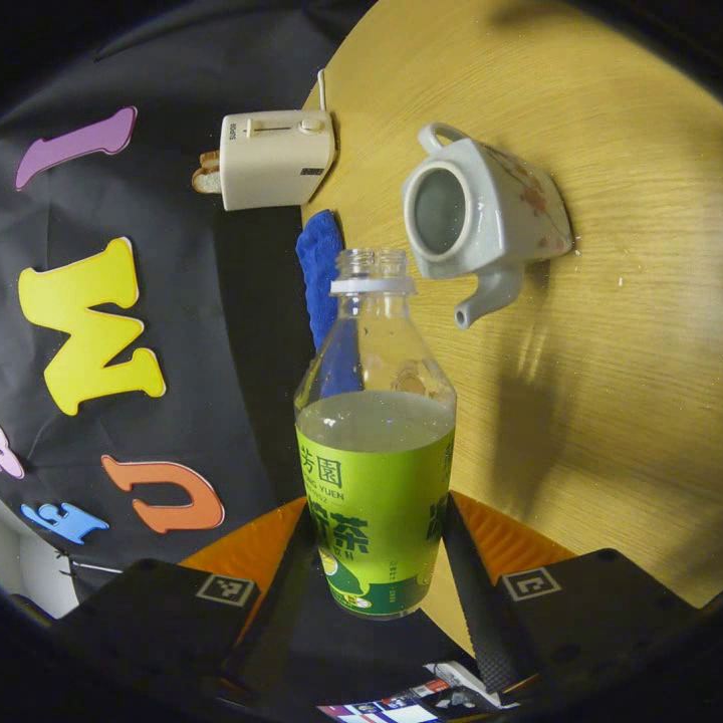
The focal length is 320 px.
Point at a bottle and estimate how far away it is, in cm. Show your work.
Location: (376, 398)
Endpoints: (297, 434), (453, 434)
Size in pixels = 453 - 297 = 156 px
Physical size ~ 5.0 cm
Depth = focal length * physical size / size in pixels = 320 * 5.0 / 156 = 10.3 cm
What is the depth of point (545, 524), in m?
0.17
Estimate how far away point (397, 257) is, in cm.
9.8
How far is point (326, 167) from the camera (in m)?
0.34
